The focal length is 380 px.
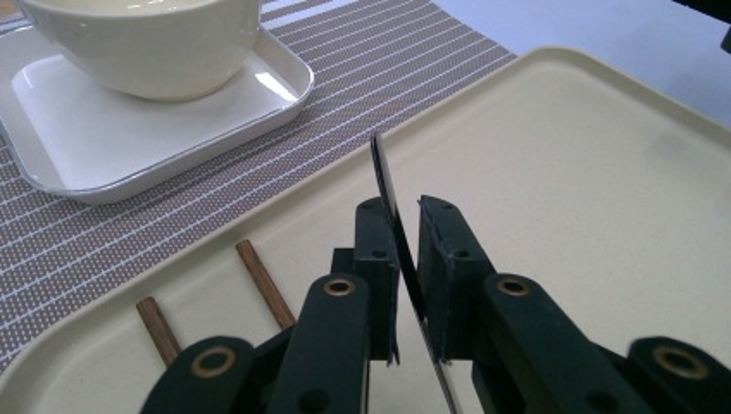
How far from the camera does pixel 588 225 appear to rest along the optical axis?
199 mm

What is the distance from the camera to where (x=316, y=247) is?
174 mm

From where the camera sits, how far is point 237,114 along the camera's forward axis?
22.1cm

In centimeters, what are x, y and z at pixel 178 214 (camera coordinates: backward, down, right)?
(-18.0, 0.4, -9.1)

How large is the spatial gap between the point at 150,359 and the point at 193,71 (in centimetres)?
14.1

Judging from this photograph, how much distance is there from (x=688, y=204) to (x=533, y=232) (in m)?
0.101

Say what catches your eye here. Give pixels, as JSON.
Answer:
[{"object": "spoon handle", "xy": [385, 176]}]

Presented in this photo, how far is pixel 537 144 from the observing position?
232 millimetres

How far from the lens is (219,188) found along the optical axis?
0.627 ft

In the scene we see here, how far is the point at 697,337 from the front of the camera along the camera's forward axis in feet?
0.544

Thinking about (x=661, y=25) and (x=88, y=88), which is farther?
(x=661, y=25)

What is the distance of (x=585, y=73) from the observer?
0.280m

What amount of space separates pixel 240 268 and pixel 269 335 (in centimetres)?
3.3

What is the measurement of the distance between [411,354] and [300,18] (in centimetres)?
26.4

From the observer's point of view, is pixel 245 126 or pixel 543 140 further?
pixel 543 140

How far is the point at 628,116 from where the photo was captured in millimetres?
258

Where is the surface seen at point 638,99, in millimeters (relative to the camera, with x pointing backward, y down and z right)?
(-263, -77, 193)

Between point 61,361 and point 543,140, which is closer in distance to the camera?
point 61,361
